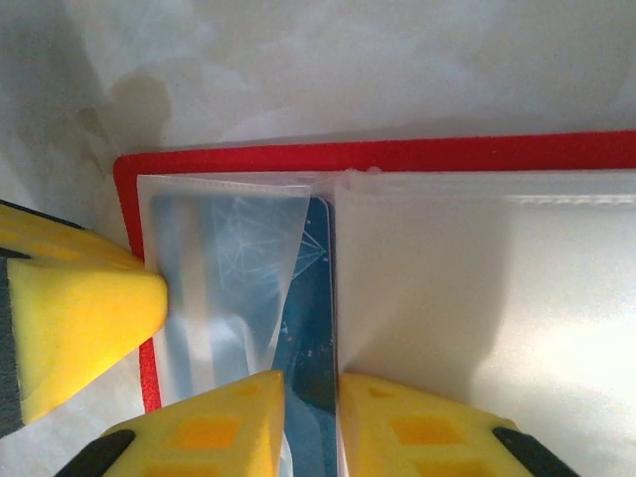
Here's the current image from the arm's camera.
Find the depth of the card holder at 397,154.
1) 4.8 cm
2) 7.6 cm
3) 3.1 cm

2

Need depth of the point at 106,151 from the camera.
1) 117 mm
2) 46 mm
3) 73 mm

1

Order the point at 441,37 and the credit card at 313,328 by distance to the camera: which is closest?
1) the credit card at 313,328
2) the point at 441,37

2

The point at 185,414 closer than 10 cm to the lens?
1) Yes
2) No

1

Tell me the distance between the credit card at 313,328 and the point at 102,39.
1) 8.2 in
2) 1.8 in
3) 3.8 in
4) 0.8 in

3

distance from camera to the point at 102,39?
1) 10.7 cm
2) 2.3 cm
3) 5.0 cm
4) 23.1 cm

1

